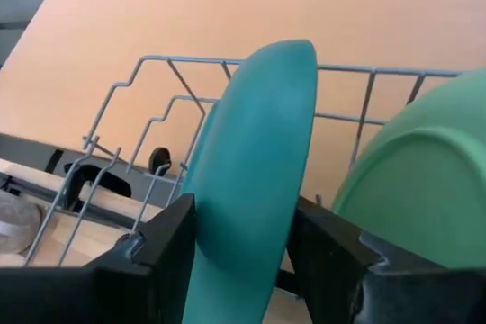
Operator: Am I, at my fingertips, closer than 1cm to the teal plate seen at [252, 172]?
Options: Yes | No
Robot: No
